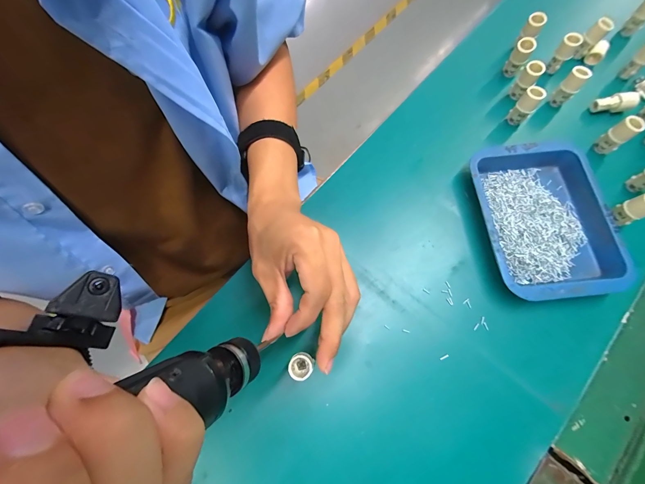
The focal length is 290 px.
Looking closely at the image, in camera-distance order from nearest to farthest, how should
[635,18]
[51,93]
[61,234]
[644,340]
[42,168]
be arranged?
1. [51,93]
2. [42,168]
3. [61,234]
4. [644,340]
5. [635,18]

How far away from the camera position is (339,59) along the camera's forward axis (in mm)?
1269

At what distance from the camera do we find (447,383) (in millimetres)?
266

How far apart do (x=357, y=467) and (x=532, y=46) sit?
0.465m

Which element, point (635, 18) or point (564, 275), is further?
point (635, 18)

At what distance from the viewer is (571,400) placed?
25.5cm

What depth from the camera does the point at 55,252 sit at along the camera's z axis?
24.1 cm

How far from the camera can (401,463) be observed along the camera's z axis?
0.845 feet

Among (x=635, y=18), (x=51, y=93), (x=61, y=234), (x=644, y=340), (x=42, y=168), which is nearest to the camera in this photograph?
(x=51, y=93)

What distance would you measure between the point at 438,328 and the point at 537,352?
8.7 centimetres

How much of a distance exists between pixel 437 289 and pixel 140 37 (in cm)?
30.2

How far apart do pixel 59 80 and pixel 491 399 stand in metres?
0.392

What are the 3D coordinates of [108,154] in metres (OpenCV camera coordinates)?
(-0.161, -0.065, 0.221)

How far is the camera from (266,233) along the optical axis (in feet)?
0.733

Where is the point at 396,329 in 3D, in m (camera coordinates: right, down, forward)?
(0.071, 0.083, 0.280)

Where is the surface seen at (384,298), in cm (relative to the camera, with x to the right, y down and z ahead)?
(6.1, 5.6, 28.9)

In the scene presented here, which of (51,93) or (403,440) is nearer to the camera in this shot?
(51,93)

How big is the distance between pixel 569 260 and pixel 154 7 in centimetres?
39.4

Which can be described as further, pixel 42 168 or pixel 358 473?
pixel 358 473

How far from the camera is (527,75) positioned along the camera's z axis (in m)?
0.331

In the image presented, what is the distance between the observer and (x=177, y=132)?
24.6 cm

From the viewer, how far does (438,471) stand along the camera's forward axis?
251 millimetres

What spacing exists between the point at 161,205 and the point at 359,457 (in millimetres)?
295
